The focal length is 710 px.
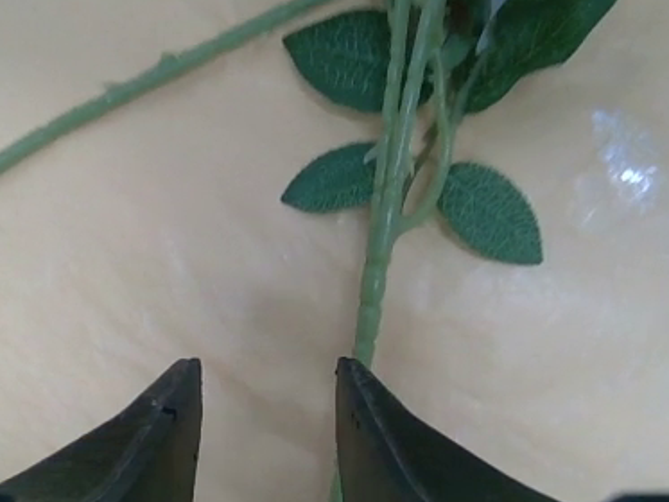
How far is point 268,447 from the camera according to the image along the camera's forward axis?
0.19 metres

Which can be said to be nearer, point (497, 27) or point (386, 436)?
point (386, 436)

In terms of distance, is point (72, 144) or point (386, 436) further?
point (72, 144)

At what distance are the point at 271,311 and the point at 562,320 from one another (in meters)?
0.08

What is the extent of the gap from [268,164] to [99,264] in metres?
0.06

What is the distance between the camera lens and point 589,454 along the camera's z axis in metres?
0.19

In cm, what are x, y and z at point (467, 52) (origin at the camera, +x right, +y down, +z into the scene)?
(3.3, -5.0, 18.3)

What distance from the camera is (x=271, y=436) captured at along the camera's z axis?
0.628 ft

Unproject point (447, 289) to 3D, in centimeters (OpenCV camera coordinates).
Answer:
(3.0, 1.0, 19.2)

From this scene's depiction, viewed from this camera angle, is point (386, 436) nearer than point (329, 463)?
Yes

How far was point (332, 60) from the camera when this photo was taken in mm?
192

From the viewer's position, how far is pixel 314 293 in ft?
0.63

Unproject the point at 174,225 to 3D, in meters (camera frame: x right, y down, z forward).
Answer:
(-0.045, -0.007, 0.194)

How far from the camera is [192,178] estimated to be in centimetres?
19.4

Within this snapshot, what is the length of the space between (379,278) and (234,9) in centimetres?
8.4

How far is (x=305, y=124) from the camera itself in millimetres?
194

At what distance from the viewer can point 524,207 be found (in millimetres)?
190

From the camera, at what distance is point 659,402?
0.621 ft

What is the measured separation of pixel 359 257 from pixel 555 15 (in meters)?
0.08

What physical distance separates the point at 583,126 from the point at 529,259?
3.7 cm

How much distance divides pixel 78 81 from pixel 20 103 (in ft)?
0.06
